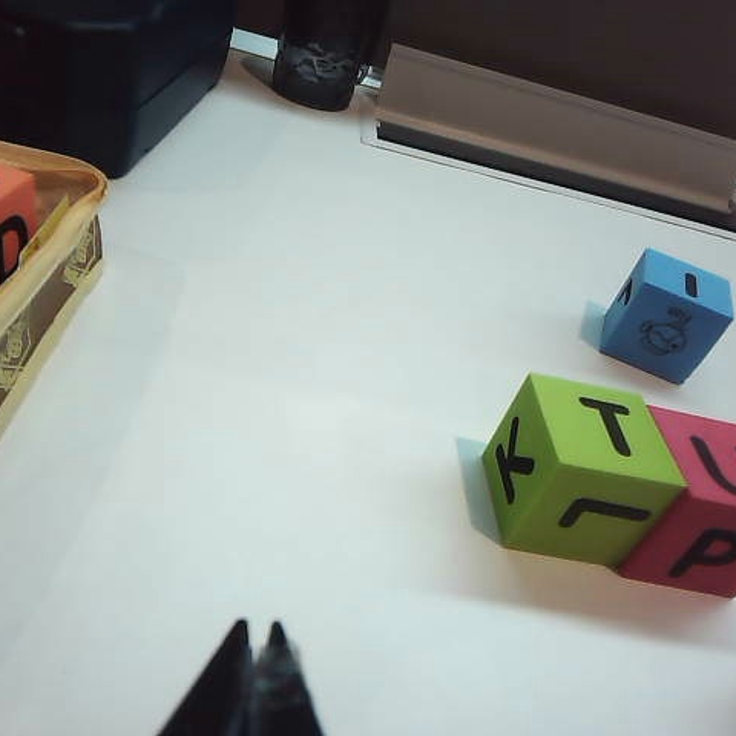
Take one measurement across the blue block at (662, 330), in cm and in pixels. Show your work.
Real span ≈ 6.6 cm
Edge pixels: (646, 369), (691, 265)
Span in pixels = √((691 - 646)² + (369 - 265)²) = 113 px
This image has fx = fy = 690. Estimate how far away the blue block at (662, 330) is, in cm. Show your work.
Distance from the camera = focal length × real span / span in pixels = 690 × 6.6 / 113 = 40.3 cm
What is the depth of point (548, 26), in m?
0.641
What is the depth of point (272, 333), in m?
0.347
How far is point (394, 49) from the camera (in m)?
0.634
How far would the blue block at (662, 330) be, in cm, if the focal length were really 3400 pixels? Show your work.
Distance from the camera = focal length × real span / span in pixels = 3400 × 6.6 / 113 = 198.6 cm
